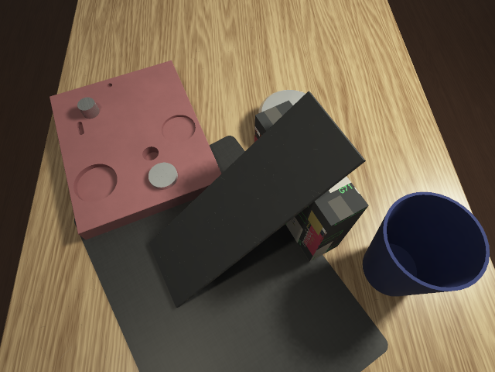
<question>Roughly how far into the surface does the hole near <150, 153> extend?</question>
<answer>1.3 centimeters</answer>
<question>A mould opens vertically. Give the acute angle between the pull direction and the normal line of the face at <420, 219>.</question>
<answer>83°</answer>
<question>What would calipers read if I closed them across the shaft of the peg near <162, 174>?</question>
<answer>3.5 centimeters</answer>
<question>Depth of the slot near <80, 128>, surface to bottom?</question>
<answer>0.5 centimeters</answer>
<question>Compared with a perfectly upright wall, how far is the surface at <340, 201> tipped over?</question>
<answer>90°</answer>
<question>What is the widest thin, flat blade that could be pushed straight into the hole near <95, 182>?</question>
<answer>5.3 centimeters</answer>
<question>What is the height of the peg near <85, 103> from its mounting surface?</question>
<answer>1.7 centimeters</answer>
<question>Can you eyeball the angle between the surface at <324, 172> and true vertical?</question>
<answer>52°</answer>
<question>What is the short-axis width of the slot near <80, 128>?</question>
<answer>0.7 centimeters</answer>
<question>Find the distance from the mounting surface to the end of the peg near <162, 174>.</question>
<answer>0.6 centimeters</answer>
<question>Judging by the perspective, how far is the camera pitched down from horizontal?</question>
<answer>63°</answer>
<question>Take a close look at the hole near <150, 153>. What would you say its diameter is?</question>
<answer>2.1 centimeters</answer>
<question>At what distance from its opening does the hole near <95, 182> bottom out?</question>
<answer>0.8 centimeters</answer>
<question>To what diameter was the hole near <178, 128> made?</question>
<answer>4.5 centimeters</answer>
